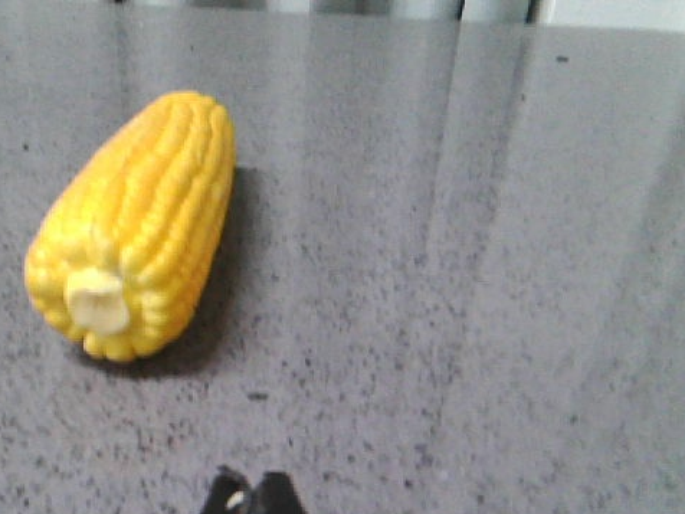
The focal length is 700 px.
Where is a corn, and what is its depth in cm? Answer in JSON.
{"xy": [118, 262], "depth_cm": 19.2}
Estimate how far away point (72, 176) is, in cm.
33.3
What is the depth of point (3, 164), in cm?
34.0
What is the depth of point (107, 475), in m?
0.182
